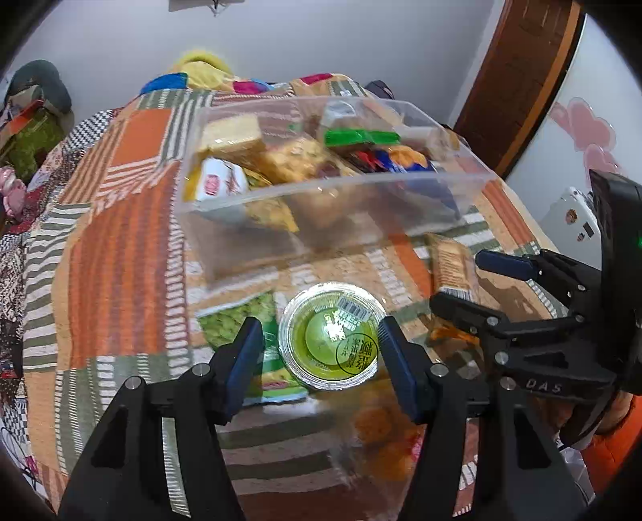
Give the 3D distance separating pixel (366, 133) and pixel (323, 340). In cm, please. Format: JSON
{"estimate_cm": 16.1}
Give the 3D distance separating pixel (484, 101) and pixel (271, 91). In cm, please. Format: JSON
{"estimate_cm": 194.6}
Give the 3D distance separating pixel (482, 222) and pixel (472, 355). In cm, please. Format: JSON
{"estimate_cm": 16.5}
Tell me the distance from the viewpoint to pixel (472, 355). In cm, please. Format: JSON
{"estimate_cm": 15.2}
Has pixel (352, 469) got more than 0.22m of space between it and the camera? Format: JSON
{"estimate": false}
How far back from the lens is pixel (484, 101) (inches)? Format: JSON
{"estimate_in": 55.5}
